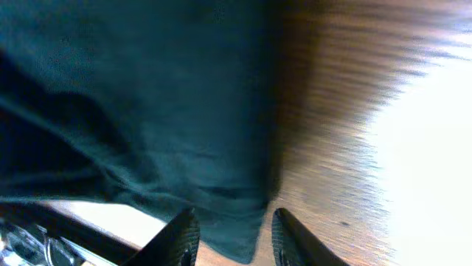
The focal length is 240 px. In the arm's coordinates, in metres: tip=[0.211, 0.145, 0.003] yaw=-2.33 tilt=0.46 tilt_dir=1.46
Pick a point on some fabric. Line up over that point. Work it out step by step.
Fabric: pixel (141, 84)
Spot straight below the gripper: (241, 201)
Gap right in the image ~ -0.037 m
Gap up in the image ~ 0.048 m
Image right, in the arm's axes = (cos(yaw), sin(yaw)) = (cos(-2.33), sin(-2.33)) = (-0.688, -0.725)
Image up, in the arm's axes = (-sin(yaw), cos(yaw)) = (0.725, -0.688)
Move = gap right * image right + gap up * image up = -0.037 * (-0.688, -0.725) + 0.048 * (0.725, -0.688) = (0.060, -0.006) m
New position = tip + move = (0.211, 0.145) + (0.060, -0.006) = (0.271, 0.139) m
Length of the move = sqrt(0.060**2 + (-0.006)**2) = 0.060 m
Lined up before the move (within 0.02 m)? 0.060 >= 0.02, so no
